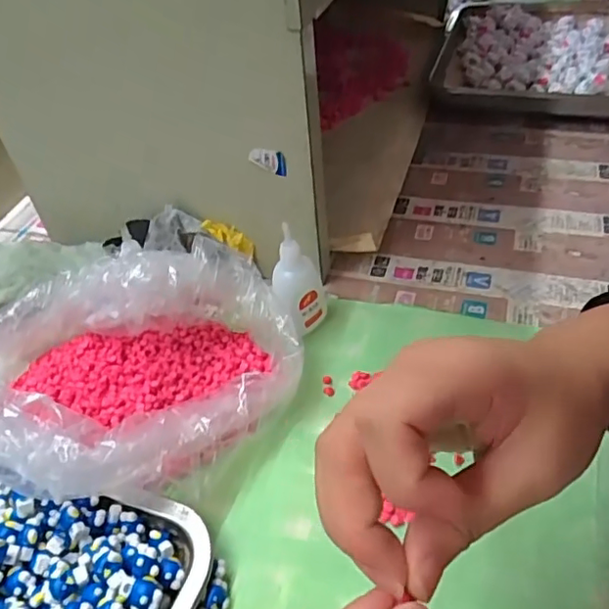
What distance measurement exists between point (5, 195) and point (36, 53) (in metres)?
0.215

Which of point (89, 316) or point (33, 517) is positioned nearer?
point (33, 517)

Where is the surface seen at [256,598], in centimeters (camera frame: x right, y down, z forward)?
(-2.7, 16.1, 31.3)

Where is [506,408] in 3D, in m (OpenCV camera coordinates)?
(0.065, 0.034, 0.184)

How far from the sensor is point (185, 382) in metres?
0.403

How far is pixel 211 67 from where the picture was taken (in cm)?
40.6

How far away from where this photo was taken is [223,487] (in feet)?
1.164

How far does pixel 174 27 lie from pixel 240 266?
16.8 cm

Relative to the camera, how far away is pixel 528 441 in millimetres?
187

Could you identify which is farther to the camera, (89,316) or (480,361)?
(89,316)

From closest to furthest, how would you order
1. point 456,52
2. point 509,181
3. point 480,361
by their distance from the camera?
point 480,361 → point 509,181 → point 456,52

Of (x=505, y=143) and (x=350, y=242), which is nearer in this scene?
(x=350, y=242)

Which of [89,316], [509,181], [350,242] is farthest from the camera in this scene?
[509,181]

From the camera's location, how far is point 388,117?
0.653 meters

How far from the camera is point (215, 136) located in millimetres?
460

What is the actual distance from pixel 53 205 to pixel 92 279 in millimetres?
181

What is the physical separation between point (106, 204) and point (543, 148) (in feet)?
1.445

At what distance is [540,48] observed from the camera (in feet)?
2.240

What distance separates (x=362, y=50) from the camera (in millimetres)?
736

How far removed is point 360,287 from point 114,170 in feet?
0.802

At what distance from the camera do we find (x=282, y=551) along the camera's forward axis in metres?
0.329

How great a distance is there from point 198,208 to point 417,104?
31.9cm

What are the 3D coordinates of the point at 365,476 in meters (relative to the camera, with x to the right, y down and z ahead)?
(0.019, 0.054, 0.178)
